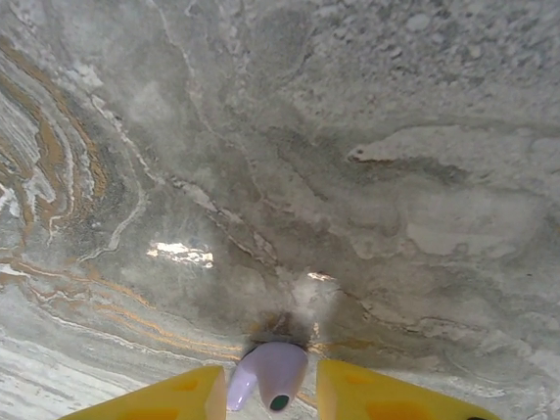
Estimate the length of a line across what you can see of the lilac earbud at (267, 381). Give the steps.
Actual span ≈ 1.5 cm
Edge pixels: (266, 407), (269, 342)
Span in pixels = sqrt((269 - 266)^2 + (407 - 342)^2) = 65 px
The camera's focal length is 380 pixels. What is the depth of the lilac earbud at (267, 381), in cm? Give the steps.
Distance from the camera = focal length * actual span / span in pixels = 380 * 1.5 / 65 = 8.8 cm
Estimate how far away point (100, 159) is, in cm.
8.6
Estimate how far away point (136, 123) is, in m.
0.081
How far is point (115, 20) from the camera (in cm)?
7.2
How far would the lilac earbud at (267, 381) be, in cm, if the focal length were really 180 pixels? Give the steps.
Distance from the camera = focal length * actual span / span in pixels = 180 * 1.5 / 65 = 4.2 cm
